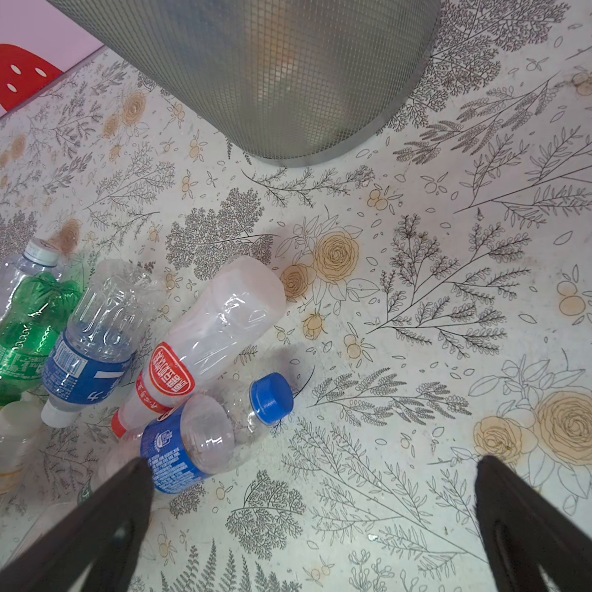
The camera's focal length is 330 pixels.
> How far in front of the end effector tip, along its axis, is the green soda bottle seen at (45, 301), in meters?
0.250 meters
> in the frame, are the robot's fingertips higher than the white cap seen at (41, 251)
no
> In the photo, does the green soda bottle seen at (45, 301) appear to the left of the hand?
yes
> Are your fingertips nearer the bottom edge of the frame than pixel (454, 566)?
no
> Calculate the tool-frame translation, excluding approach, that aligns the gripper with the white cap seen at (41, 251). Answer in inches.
left: 12.2 inches / down: 1.9 inches
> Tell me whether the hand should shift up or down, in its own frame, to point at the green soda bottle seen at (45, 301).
down
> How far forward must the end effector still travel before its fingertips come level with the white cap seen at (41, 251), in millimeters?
301 millimeters
